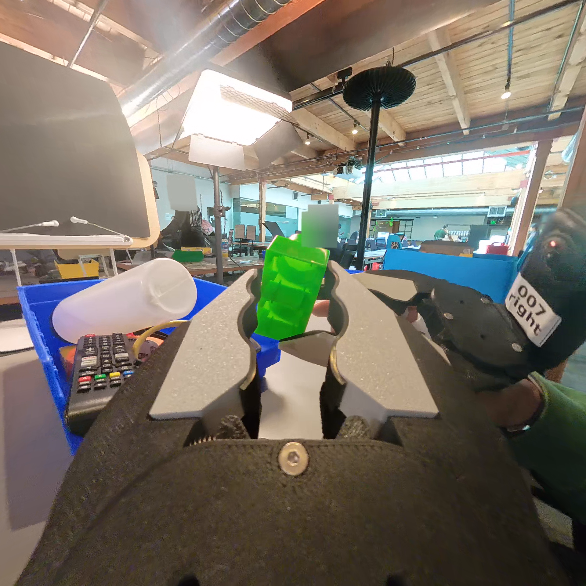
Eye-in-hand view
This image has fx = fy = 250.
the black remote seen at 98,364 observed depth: 211 mm
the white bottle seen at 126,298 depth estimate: 263 mm
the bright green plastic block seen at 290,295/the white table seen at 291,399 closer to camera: the bright green plastic block
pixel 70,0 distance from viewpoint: 2272 mm
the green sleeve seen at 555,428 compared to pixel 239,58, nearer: the green sleeve seen at 555,428
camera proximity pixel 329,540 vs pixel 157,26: pixel 329,540
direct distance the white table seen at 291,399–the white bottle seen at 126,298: 213 mm
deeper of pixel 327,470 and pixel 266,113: pixel 266,113
